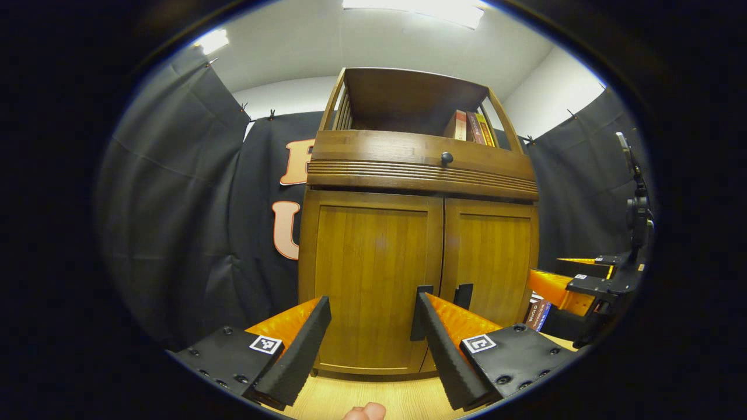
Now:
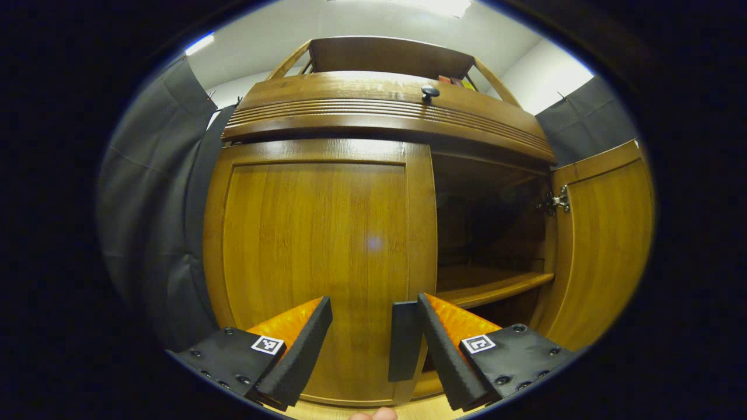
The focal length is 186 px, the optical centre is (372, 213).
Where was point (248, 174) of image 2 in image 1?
[333, 213]
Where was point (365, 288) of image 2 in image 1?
[402, 279]
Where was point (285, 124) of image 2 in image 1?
[356, 181]
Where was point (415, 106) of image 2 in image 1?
[435, 169]
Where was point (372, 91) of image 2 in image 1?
[405, 156]
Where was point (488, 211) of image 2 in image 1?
hidden
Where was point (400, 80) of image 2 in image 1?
[425, 143]
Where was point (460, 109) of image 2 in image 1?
[466, 168]
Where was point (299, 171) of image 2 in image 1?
[368, 214]
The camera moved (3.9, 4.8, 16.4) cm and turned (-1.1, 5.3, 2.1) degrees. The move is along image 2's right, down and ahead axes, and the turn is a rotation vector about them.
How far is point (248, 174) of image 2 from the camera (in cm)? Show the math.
In image 1: (333, 213)
Lens distortion: too large to triangulate
Estimated depth ≈ 18.0 cm
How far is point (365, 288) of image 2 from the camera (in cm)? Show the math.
In image 1: (402, 279)
Lens distortion: too large to triangulate
Estimated depth ≈ 17.5 cm
